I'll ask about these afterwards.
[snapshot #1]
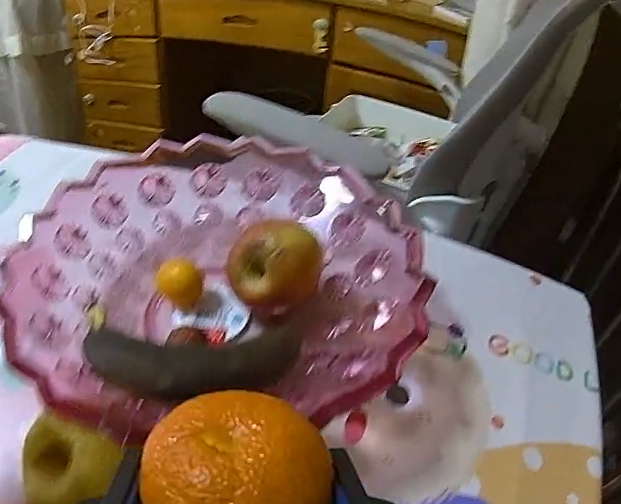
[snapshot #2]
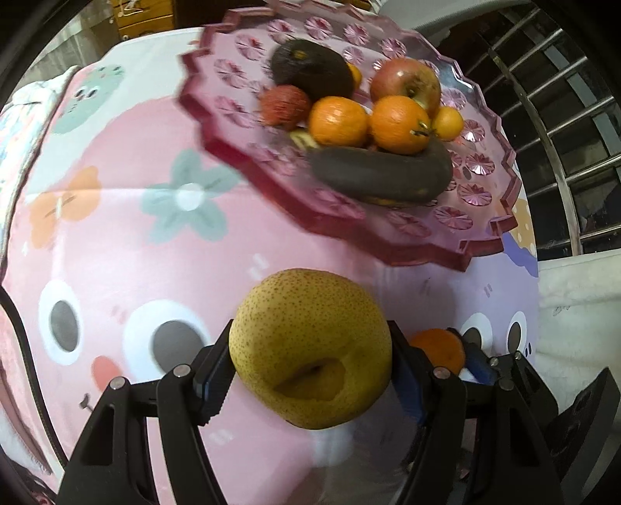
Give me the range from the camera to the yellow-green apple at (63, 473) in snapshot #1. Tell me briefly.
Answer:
That's 17.6 cm.
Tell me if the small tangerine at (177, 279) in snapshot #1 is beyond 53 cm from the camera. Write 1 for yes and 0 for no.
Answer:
0
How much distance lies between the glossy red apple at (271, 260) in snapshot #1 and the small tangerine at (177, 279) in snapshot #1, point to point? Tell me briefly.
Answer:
Estimated: 6.9 cm.
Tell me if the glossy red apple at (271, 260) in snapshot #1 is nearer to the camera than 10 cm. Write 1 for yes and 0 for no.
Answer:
0
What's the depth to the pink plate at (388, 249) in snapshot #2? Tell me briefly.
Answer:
Roughly 9.2 cm from the viewpoint.
